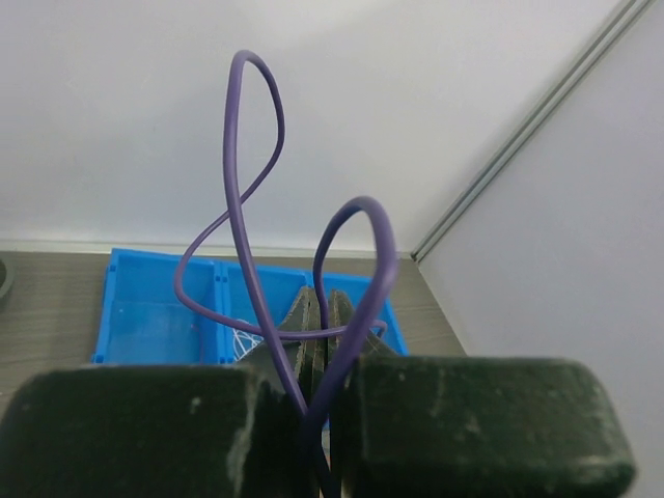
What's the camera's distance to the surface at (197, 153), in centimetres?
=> 63.9 cm
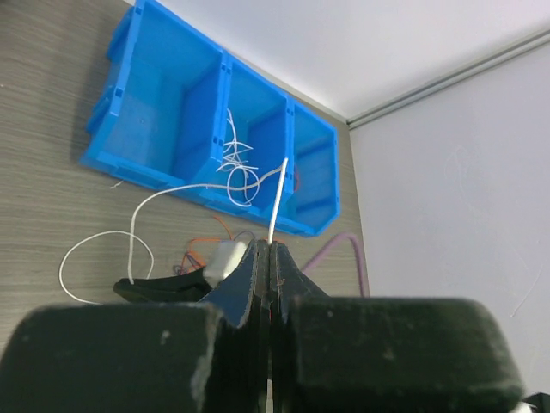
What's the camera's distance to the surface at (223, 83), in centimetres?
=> 52.9 cm
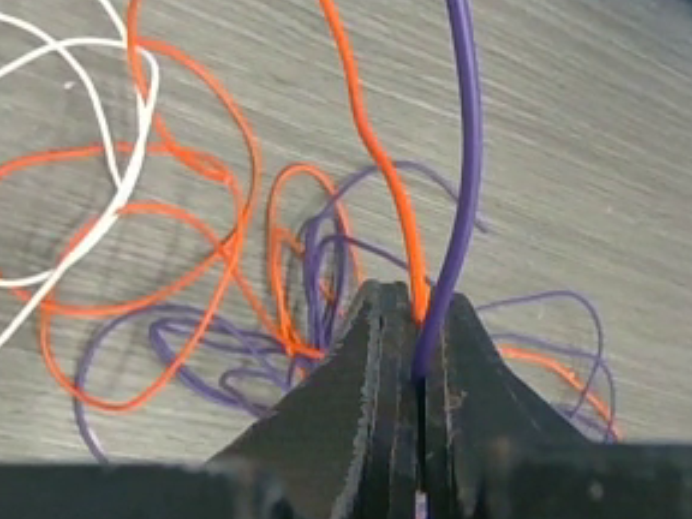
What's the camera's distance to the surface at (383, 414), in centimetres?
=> 9.4 cm
